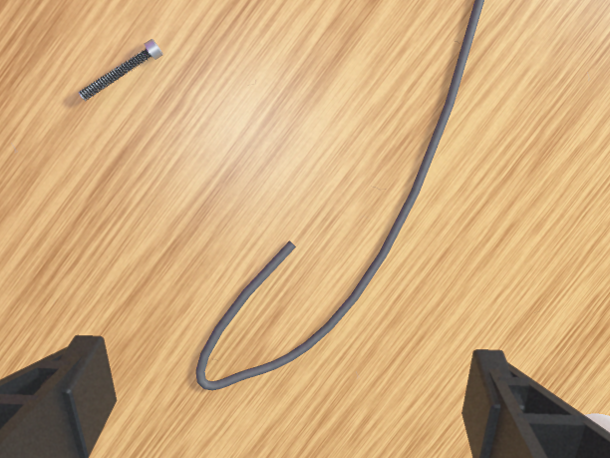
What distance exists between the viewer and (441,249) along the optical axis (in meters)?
0.277

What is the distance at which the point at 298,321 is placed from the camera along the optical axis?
0.894 ft

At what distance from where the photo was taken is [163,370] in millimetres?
267

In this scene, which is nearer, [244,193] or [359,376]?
[244,193]

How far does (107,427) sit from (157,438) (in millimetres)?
24

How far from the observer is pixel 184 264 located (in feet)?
0.846

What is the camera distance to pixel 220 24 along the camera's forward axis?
23.9 cm

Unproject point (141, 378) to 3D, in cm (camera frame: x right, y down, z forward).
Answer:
(-7.8, 7.1, 26.6)

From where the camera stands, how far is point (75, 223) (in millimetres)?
247

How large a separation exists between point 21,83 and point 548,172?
24.7 centimetres

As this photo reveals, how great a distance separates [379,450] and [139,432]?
0.407 ft

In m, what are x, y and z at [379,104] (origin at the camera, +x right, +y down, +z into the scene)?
(0.035, -0.058, 0.257)

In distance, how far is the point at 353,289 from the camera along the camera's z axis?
10.78 inches

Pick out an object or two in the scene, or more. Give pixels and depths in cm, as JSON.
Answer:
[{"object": "bolt", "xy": [122, 70], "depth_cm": 23.2}]

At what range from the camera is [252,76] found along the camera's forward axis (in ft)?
0.806

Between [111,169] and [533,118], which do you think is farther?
[533,118]

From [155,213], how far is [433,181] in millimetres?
132
